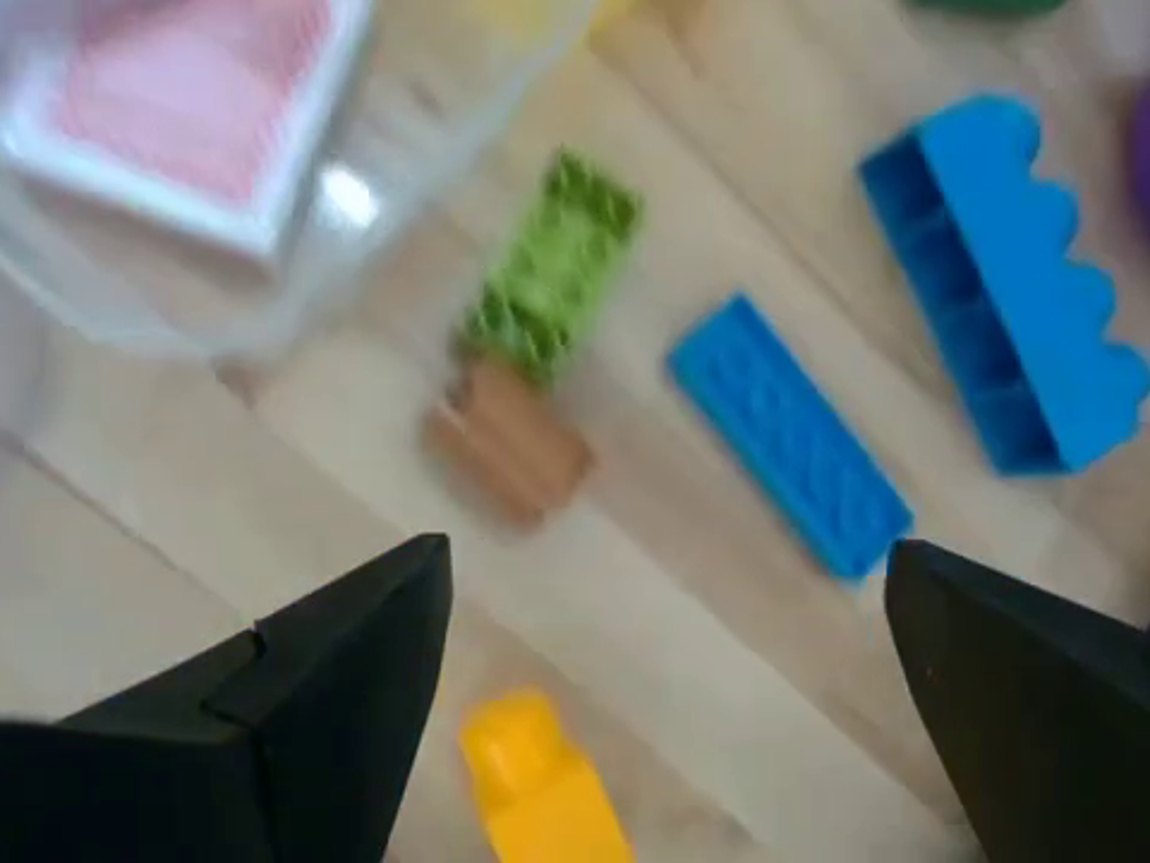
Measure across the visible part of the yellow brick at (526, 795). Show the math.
Actual size: about 3.2 cm
Edges: (479, 816), (593, 767)
Size in the image = sqrt((593 - 479)^2 + (816 - 767)^2) = 124 px
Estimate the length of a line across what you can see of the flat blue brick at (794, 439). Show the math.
Actual size: about 3.5 cm
Edges: (750, 474), (833, 409)
Size in the image = sqrt((833 - 750)^2 + (474 - 409)^2) = 105 px
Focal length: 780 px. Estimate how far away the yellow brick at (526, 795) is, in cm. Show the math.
Depth = focal length * actual size / size in the image = 780 * 3.2 / 124 = 20.1 cm
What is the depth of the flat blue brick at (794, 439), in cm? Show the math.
Depth = focal length * actual size / size in the image = 780 * 3.5 / 105 = 26.0 cm
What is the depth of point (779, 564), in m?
0.259
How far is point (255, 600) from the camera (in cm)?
21.1
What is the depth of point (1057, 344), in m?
0.264
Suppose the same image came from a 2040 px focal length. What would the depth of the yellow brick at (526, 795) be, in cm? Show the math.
Depth = focal length * actual size / size in the image = 2040 * 3.2 / 124 = 52.6 cm
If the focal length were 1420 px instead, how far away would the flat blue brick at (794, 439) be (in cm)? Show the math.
Depth = focal length * actual size / size in the image = 1420 * 3.5 / 105 = 47.3 cm
